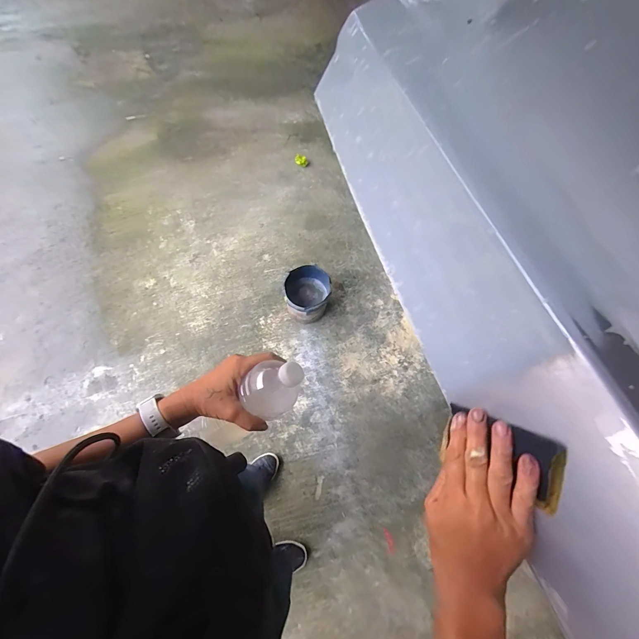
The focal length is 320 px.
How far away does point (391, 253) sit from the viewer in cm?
44.3

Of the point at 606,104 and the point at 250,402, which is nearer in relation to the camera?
the point at 606,104

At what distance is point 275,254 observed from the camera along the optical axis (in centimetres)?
180.5

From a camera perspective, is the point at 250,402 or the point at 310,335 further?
the point at 310,335

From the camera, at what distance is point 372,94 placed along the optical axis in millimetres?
481

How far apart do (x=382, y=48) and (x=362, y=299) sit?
1.28 m

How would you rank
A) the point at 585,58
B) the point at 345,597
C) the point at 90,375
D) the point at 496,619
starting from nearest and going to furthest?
1. the point at 496,619
2. the point at 585,58
3. the point at 345,597
4. the point at 90,375

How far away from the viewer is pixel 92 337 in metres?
1.61

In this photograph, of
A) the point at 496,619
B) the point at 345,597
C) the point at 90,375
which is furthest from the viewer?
the point at 90,375

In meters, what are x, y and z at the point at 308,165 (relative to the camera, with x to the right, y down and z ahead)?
(-0.070, -1.022, 2.108)

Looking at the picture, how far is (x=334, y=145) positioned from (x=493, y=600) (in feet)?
2.13

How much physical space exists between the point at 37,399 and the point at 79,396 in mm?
180

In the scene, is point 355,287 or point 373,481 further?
point 355,287

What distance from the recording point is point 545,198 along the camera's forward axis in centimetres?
31.6

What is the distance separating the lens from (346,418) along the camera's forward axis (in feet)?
4.81

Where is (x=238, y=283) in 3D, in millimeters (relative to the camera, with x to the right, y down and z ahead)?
(-438, -196, 1723)

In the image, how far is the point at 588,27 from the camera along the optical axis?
0.32 meters

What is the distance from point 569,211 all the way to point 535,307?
0.324ft

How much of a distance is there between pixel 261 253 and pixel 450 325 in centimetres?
156.1

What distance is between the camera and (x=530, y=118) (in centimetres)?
33.5

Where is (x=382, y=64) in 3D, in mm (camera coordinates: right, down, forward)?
(95, -381, 474)

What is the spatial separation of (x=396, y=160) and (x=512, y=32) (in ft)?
0.59

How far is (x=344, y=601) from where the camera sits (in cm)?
120.9
